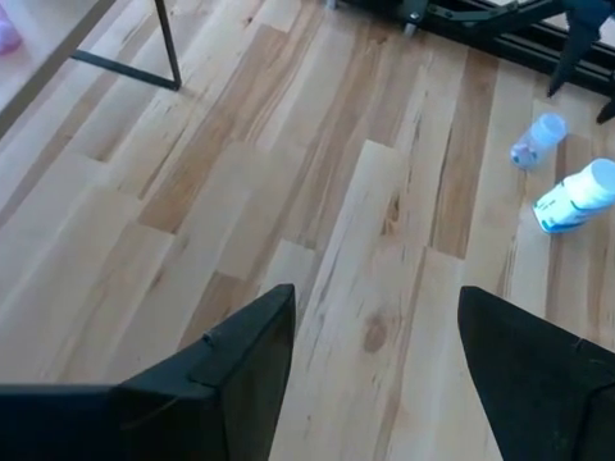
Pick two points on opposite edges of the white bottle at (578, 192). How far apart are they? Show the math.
True size ≈ 4.2 cm
Edge pixels: (569, 177), (593, 215)
Apparent size = √((593 − 569)² + (215 − 177)²) = 45 px
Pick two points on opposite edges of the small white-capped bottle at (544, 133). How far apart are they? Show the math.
True size ≈ 6.8 cm
Edge pixels: (515, 163), (562, 116)
Apparent size = √((562 − 515)² + (163 − 116)²) = 66 px
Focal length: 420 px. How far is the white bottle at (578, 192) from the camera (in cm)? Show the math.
Distance = focal length × true size / apparent size = 420 × 4.2 / 45 = 39.2 cm
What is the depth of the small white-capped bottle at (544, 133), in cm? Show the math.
Distance = focal length × true size / apparent size = 420 × 6.8 / 66 = 43.3 cm
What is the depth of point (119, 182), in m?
0.381
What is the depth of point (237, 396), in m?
0.064
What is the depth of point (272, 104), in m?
0.447
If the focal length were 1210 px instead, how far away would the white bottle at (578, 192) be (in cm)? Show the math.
Distance = focal length × true size / apparent size = 1210 × 4.2 / 45 = 112.9 cm
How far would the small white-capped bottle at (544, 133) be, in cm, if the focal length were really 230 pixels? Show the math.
Distance = focal length × true size / apparent size = 230 × 6.8 / 66 = 23.7 cm
